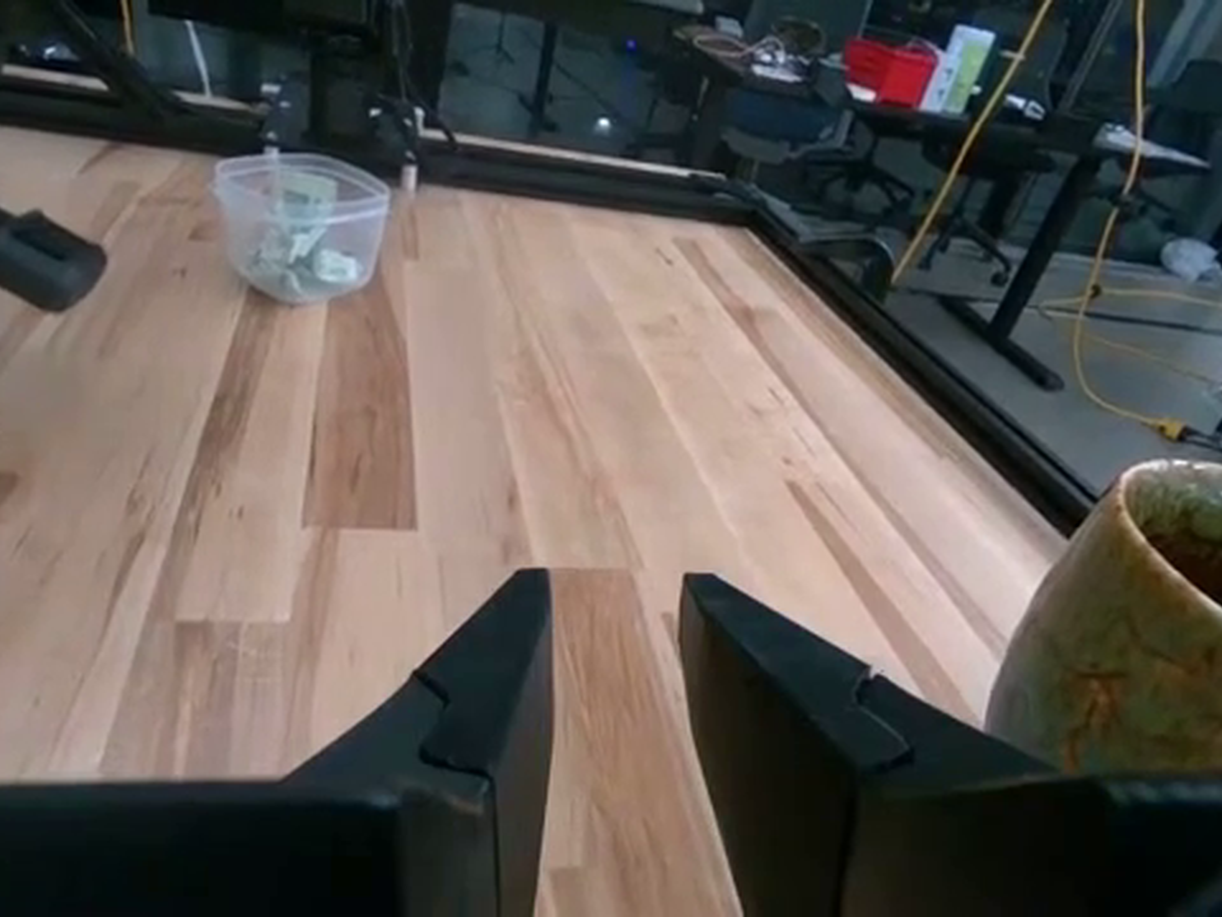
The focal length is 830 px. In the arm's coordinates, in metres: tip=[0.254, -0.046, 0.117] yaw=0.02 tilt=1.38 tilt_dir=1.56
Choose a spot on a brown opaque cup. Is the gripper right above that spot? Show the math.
Brown opaque cup: at (1177, 661)
Spot straight below the gripper: below the image
Gap right in the image ~ 0.133 m
Gap up in the image ~ 0.045 m
Image right, in the arm's axes = (cos(yaw), sin(yaw)) = (cos(0.02), sin(0.02)) = (1.000, 0.020)
Image up, in the arm's axes = (-sin(yaw), cos(yaw)) = (-0.020, 1.000)
Move = gap right * image right + gap up * image up = 0.133 * (1.000, 0.020) + 0.045 * (-0.020, 1.000) = (0.132, 0.048) m
New position = tip + move = (0.254, -0.046) + (0.132, 0.048) = (0.386, 0.002) m
Distance to move = sqrt(0.132**2 + 0.048**2) = 0.140 m
Lined up (within 0.02 m)? 0.140 >= 0.02, so no
